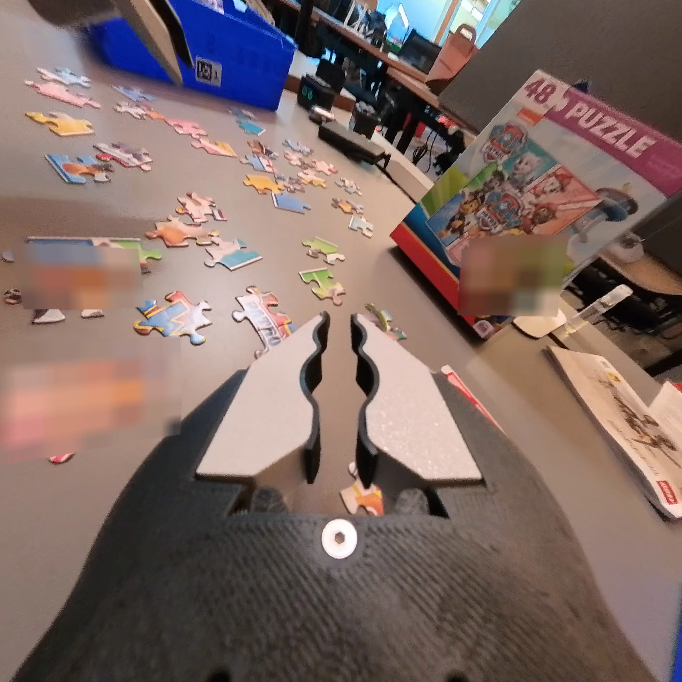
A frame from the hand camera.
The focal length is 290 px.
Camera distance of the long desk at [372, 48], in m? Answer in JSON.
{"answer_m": 1.932}
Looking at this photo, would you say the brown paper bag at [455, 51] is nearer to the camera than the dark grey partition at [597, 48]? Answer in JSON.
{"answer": false}
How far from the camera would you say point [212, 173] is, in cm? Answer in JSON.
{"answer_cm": 33.7}
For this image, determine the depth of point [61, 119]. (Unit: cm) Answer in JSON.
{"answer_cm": 28.8}
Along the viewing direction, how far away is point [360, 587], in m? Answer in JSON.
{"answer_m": 0.044}
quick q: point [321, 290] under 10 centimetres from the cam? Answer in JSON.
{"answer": false}
